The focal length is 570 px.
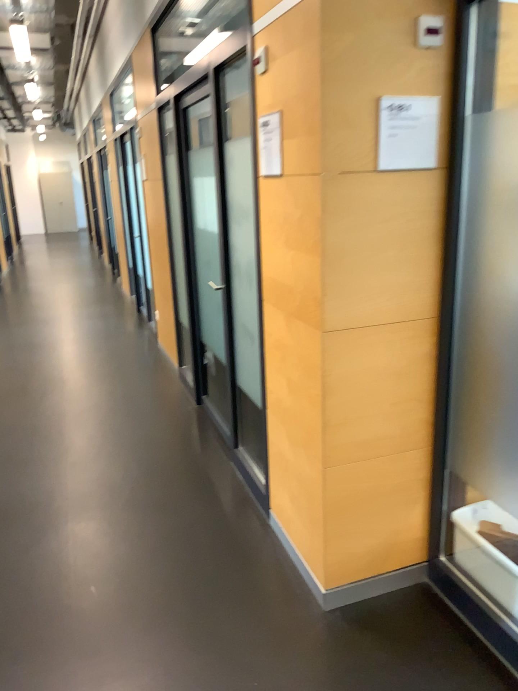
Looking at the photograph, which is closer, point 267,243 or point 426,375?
point 426,375

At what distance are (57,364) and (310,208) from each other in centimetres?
367

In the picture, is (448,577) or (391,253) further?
(448,577)

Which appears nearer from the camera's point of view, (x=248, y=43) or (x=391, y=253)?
(x=391, y=253)

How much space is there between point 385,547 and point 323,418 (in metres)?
0.60

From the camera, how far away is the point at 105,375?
4688 mm

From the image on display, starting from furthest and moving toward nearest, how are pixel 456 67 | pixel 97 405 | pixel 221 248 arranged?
1. pixel 97 405
2. pixel 221 248
3. pixel 456 67

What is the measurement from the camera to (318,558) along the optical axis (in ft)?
7.25

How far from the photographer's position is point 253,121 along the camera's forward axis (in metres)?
2.27

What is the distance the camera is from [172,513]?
2.78 m

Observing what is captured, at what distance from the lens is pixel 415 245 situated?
6.18 ft

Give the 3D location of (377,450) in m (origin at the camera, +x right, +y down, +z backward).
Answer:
(0.43, 0.40, -2.05)

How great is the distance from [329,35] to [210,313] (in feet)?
7.30

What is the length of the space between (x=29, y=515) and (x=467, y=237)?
7.68 feet

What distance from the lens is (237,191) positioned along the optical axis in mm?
2797

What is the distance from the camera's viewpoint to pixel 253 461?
10.2ft

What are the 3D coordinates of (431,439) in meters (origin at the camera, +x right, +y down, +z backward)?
(0.64, 0.38, -2.12)

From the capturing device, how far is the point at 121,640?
6.66 feet

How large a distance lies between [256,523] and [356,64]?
1957mm

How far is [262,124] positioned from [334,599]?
1836 mm

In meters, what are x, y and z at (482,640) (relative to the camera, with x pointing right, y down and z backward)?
(0.76, 1.02, -1.95)

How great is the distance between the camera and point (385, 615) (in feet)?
6.90

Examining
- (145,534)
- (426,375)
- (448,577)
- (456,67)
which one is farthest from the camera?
(145,534)
